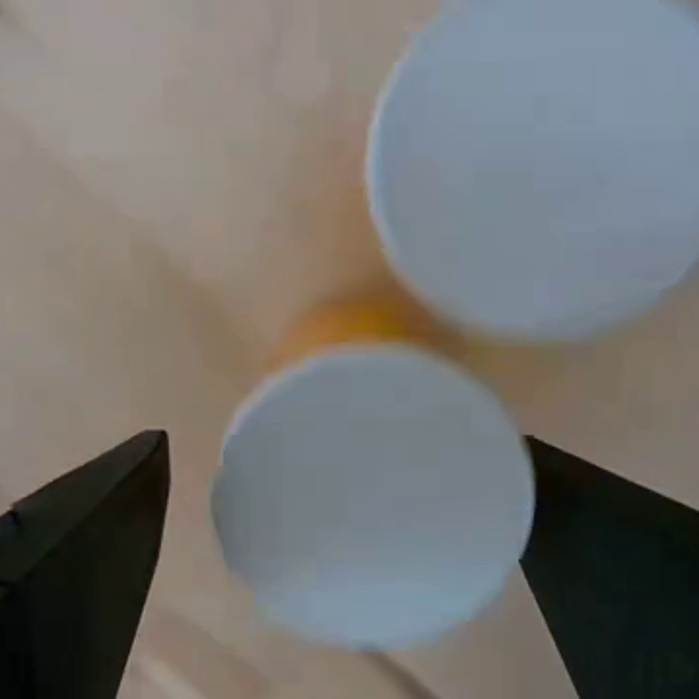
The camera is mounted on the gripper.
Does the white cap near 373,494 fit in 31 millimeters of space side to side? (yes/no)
No
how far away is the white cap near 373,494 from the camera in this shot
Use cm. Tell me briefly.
The z-distance from the camera to the white cap near 373,494 is 9.1 centimeters.
